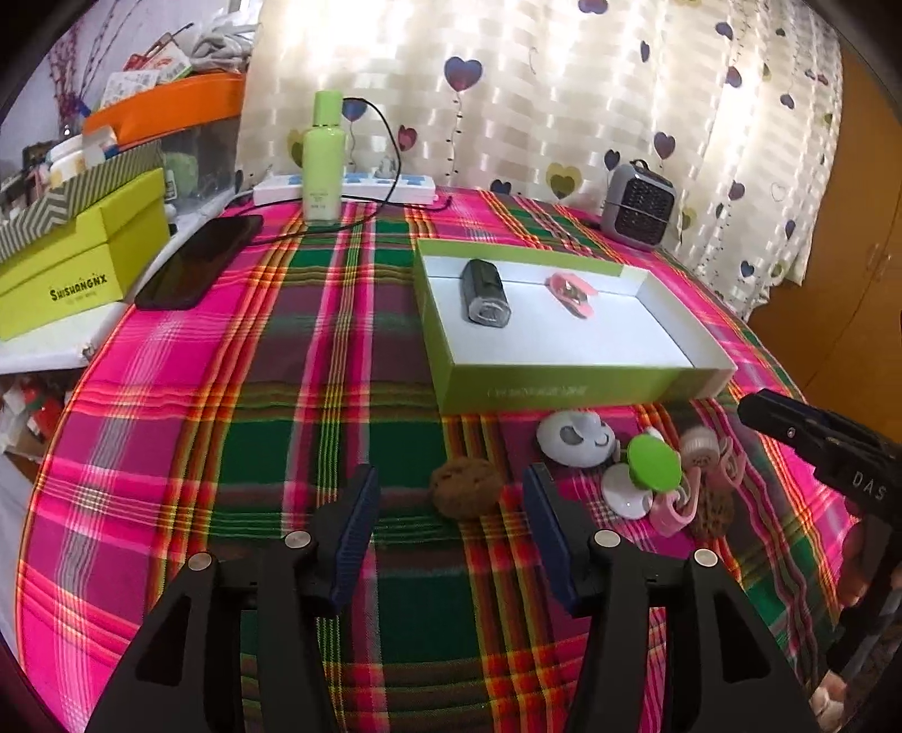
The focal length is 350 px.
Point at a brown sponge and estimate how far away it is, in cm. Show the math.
Pixel: (467, 488)
Edge pixels: (429, 489), (503, 489)
Size in the image = 503 - 429 = 74 px
Actual size: about 3.0 cm
Distance from the camera = focal length * actual size / size in the image = 350 * 3.0 / 74 = 14.2 cm
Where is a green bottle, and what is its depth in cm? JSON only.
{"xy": [325, 164], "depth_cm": 28.6}
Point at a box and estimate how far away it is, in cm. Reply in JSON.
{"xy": [568, 387], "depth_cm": 18.0}
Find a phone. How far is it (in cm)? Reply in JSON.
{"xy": [196, 263], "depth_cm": 23.7}
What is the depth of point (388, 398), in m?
0.181
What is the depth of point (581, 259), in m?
0.285
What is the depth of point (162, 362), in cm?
16.9
